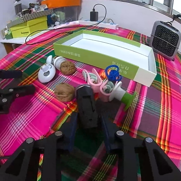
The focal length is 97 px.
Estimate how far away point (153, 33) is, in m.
0.244
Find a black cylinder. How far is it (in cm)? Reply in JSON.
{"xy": [87, 109], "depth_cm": 11.2}
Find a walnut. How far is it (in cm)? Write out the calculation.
Position in the image: (64, 94)
Edges: (64, 82), (64, 102)
Size in pixels = 102 - 82 = 20 px
Physical size ≈ 2.9 cm
Distance from the camera = focal length × physical size / size in pixels = 97 × 2.9 / 20 = 14.1 cm
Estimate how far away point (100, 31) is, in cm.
38.8
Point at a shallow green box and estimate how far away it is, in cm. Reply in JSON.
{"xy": [98, 55], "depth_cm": 18.1}
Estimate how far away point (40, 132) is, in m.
0.114
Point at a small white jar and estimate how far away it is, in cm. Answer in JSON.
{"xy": [58, 61], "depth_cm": 18.3}
